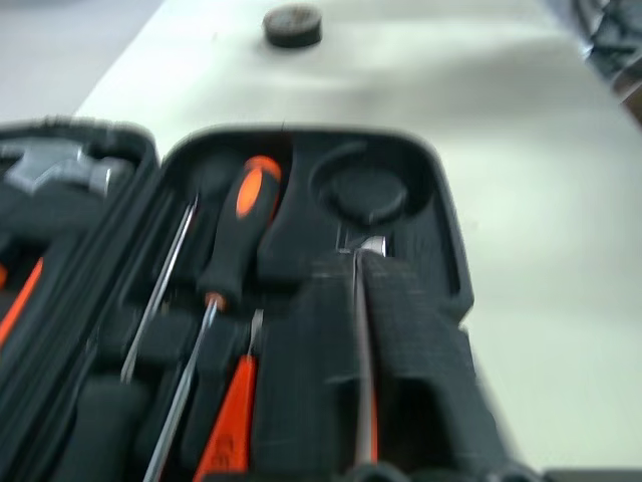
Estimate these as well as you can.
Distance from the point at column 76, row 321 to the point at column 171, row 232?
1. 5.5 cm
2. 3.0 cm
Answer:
1. 5.5 cm
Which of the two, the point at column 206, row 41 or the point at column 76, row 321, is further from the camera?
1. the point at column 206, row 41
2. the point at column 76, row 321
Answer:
1. the point at column 206, row 41
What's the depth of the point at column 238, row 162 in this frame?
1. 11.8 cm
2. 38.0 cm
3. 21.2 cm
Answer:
3. 21.2 cm
